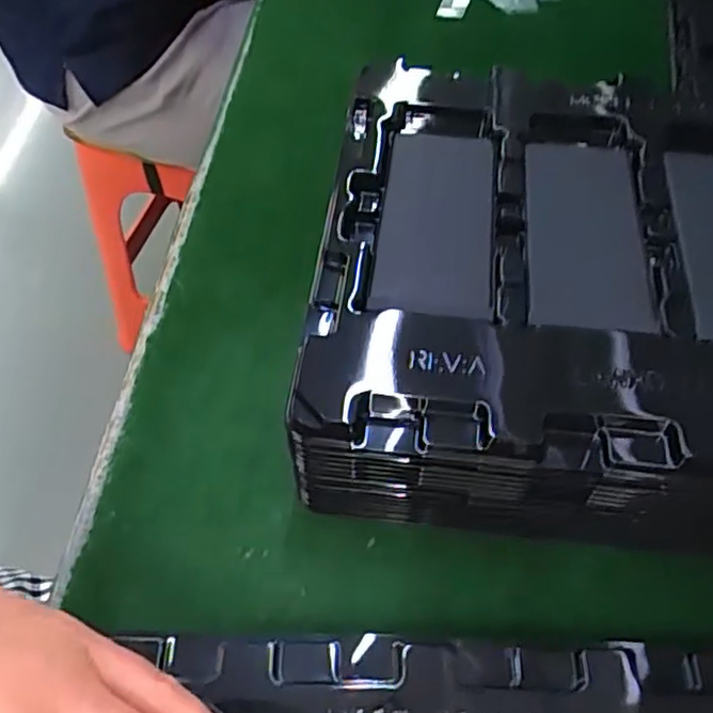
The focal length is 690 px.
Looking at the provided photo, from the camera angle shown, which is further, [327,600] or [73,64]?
[73,64]

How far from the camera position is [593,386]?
0.786 ft

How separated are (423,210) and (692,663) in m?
0.229

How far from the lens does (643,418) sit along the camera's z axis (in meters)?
0.233

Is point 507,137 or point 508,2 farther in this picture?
point 508,2

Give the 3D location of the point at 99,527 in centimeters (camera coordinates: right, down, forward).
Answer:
(-10.6, 7.1, 28.6)

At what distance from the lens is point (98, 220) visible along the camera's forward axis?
38.13 inches

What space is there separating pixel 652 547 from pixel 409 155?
20.2 cm

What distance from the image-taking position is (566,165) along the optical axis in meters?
0.315

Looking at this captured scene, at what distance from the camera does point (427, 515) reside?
0.914 feet

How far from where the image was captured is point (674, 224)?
0.291 m

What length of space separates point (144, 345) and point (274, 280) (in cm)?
7.2

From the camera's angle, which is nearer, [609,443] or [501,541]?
[609,443]

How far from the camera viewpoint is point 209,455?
30.8cm

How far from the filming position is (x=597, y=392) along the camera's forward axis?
0.782ft

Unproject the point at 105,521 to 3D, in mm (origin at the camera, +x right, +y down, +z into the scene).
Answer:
(-104, 69, 288)

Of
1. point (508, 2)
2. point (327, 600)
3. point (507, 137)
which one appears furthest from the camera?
point (508, 2)

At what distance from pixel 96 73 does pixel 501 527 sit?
65.2cm

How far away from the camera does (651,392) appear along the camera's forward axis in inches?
9.36

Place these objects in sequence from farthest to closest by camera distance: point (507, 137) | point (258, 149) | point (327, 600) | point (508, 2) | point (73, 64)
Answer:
point (73, 64) > point (508, 2) > point (258, 149) > point (507, 137) > point (327, 600)

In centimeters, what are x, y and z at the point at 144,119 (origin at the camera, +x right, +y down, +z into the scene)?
(-22.8, -25.6, 74.6)

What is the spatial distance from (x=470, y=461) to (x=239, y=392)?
0.129 meters

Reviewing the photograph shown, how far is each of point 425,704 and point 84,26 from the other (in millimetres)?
708
